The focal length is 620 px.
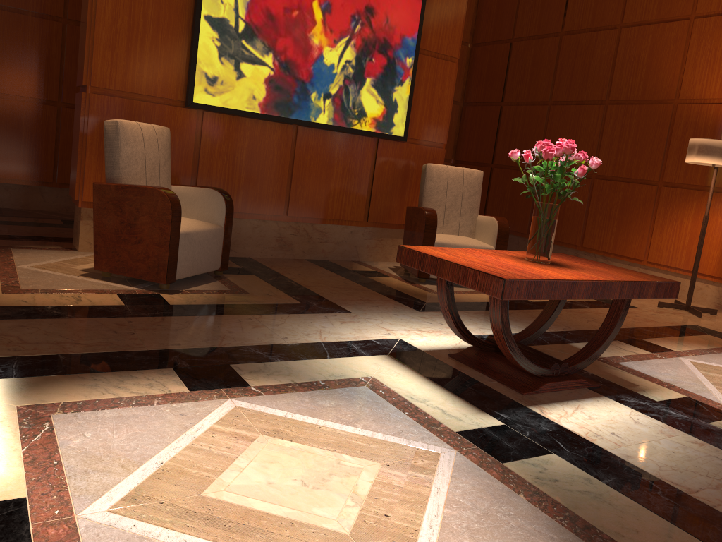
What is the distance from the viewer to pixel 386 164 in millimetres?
5667

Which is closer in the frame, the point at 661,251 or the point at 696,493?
the point at 696,493

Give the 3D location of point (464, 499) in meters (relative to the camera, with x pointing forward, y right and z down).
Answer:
(1.77, 0.29, 0.72)

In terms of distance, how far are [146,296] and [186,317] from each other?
435 millimetres

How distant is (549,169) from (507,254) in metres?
0.52

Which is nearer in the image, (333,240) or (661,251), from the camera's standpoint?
(333,240)

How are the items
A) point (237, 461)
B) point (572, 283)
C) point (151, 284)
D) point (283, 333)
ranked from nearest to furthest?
1. point (237, 461)
2. point (572, 283)
3. point (283, 333)
4. point (151, 284)

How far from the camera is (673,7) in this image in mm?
6133

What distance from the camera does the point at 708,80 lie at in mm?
5810

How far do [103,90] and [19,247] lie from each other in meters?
1.24

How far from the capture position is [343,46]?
5.16 m

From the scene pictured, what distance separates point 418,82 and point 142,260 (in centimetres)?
312

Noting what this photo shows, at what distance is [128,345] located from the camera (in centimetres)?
267

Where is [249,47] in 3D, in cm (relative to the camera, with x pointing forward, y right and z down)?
(476, -85, -151)

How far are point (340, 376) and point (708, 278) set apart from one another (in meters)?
4.54

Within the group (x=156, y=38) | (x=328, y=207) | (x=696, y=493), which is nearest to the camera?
(x=696, y=493)

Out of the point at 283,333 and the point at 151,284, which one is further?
the point at 151,284

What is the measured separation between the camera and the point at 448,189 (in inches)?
213

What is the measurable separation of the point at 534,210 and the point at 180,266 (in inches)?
82.6

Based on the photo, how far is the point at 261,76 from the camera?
15.9ft

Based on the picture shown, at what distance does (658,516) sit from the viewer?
1.82 meters

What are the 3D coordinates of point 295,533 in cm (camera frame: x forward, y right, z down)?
(151, -16, 69)

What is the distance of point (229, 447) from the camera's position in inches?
74.5
